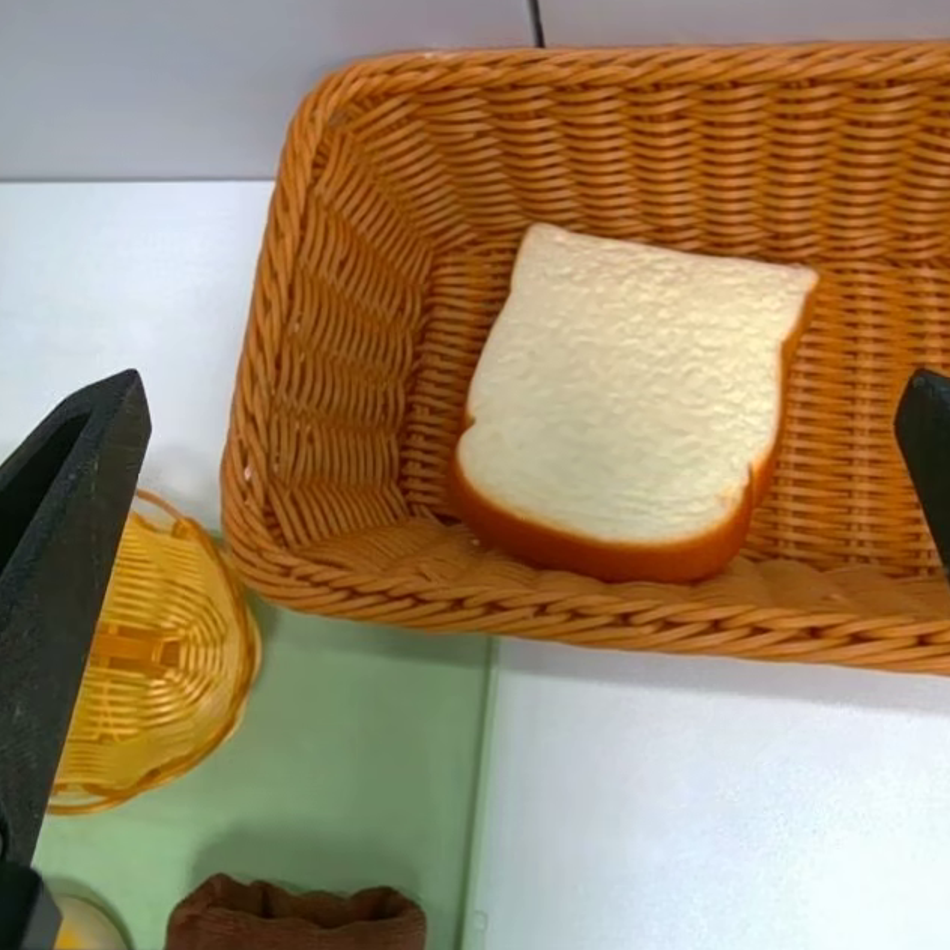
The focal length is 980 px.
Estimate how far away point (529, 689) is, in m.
0.36
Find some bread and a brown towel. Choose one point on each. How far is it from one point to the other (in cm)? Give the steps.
Bread: pixel (624, 397), depth ≈ 32.3 cm
Brown towel: pixel (236, 920), depth ≈ 31.1 cm
Gap across the image ≈ 21.0 cm
Depth gap = 32.3 - 31.1 = 1.2 cm
Straight-line distance = √(gap across the image² + depth gap²) = √(21.0² + 1.2²) = 21.0 cm
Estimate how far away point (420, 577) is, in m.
0.30
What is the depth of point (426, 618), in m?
0.29
